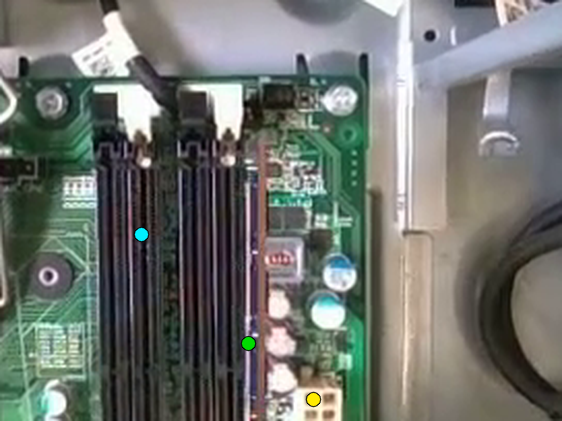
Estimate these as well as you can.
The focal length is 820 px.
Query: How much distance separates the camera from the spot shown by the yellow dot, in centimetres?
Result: 20.2 cm
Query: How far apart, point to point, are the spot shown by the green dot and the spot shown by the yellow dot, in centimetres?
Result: 2.1 cm
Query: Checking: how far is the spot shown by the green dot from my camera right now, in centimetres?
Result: 20.0 cm
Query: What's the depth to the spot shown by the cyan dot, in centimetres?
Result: 20.0 cm
